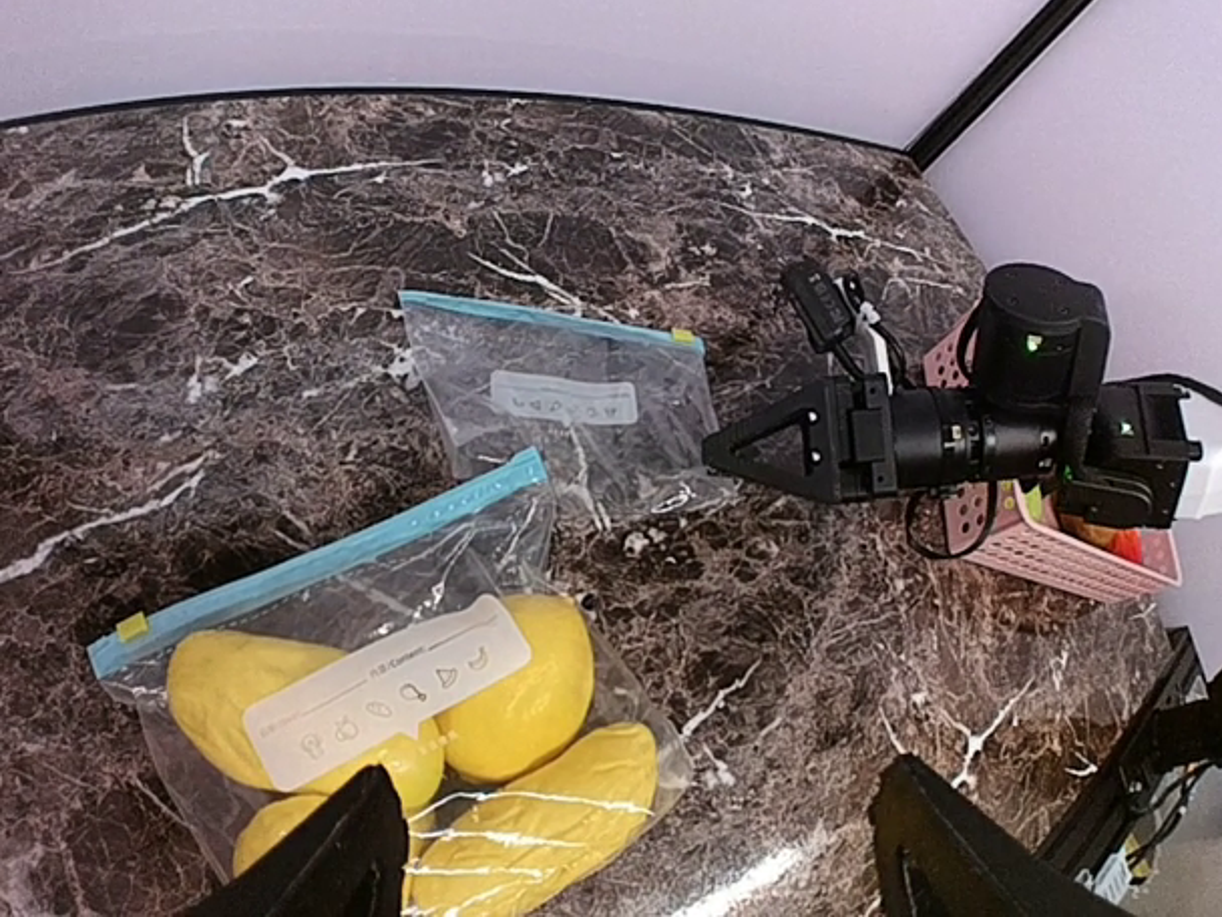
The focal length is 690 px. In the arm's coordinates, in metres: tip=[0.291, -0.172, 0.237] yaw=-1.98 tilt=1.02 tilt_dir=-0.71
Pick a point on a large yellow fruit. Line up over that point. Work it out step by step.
Large yellow fruit: at (519, 847)
Going straight down, the gripper lands at: (432, 798)
Gap right in the picture ≈ 0.033 m
Gap up in the picture ≈ -0.017 m
Picture right, in the arm's axes = (cos(yaw), sin(yaw)) = (cos(-1.98), sin(-1.98)) = (-0.398, -0.917)
Picture up, in the arm's axes = (-sin(yaw), cos(yaw)) = (0.917, -0.398)
Move = gap right × picture right + gap up × picture up = 0.033 × (-0.398, -0.917) + (-0.017) × (0.917, -0.398) = (-0.029, -0.023) m
Target = tip + move = (0.291, -0.172) + (-0.029, -0.023) = (0.262, -0.195) m
Length of the move = √((-0.029)² + (-0.023)²) = 0.037 m
Lined up before moving (within 0.02 m)? 0.037 ≥ 0.02, so no
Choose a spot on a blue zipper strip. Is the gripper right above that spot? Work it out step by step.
Blue zipper strip: at (208, 610)
Going straight down, the gripper lands at: (432, 798)
Gap right in the picture ≈ -0.100 m
Gap up in the picture ≈ 0.065 m
Picture right, in the arm's axes = (cos(yaw), sin(yaw)) = (cos(-1.98), sin(-1.98)) = (-0.398, -0.917)
Picture up, in the arm's axes = (-sin(yaw), cos(yaw)) = (0.917, -0.398)
Move = gap right × picture right + gap up × picture up = -0.100 × (-0.398, -0.917) + 0.065 × (0.917, -0.398) = (0.099, 0.066) m
Target = tip + move = (0.291, -0.172) + (0.099, 0.066) = (0.390, -0.106) m
Length of the move = √(0.099² + 0.066²) = 0.119 m
Lined up (within 0.02 m)? 0.119 ≥ 0.02, so no
